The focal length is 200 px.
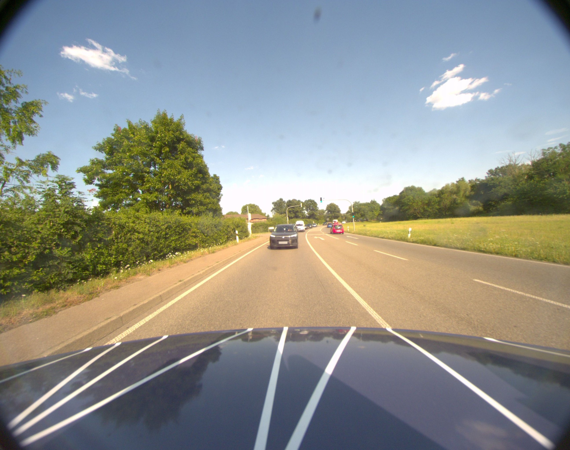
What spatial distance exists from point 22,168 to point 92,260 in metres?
5.33

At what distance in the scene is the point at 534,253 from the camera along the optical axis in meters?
7.36

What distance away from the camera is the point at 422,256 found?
30.2 feet

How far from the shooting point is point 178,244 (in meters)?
10.00

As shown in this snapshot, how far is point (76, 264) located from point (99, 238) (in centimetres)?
110

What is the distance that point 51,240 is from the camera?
476 cm

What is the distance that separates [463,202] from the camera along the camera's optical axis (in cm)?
6238

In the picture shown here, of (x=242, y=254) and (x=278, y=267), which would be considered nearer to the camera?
(x=278, y=267)

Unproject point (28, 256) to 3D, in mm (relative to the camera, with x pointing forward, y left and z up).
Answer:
(4211, 5411, -604)

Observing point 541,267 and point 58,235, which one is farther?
point 541,267

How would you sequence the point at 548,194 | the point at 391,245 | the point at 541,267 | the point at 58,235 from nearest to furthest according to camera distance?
the point at 58,235 → the point at 541,267 → the point at 391,245 → the point at 548,194

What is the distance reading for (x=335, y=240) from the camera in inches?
742

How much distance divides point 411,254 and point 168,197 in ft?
56.4

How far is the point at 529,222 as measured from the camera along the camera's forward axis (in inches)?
701

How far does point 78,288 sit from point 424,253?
13260mm

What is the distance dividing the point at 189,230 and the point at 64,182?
18.9 feet

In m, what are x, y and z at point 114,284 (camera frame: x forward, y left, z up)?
(5.62, 4.83, -1.60)

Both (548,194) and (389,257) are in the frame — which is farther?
(548,194)

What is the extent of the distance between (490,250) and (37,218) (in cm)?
1585

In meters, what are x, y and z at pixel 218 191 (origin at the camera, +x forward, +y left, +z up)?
(24.99, 8.42, 4.44)

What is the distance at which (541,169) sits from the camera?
42.6m

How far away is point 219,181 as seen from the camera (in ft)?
82.3

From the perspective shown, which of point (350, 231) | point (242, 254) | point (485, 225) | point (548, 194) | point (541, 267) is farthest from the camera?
point (548, 194)
